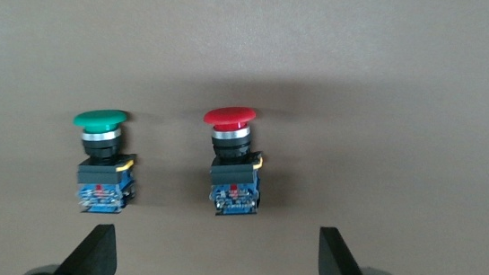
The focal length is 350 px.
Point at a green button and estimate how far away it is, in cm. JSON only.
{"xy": [104, 120], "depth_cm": 26.0}
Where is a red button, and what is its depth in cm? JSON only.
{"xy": [230, 119], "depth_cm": 24.7}
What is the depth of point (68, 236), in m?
0.31
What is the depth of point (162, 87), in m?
0.28
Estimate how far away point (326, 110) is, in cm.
27.1
